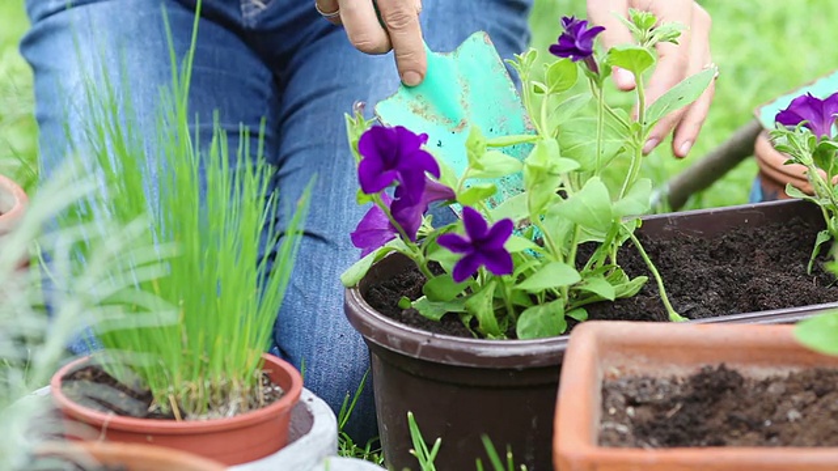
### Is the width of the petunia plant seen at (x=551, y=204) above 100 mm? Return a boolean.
true

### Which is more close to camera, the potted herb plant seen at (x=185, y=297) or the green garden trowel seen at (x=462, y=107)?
potted herb plant

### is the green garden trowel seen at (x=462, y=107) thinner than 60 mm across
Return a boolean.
false

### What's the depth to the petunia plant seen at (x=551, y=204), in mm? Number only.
1081

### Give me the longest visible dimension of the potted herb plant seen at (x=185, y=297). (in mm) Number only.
251

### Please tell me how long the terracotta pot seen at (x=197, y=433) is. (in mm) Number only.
124

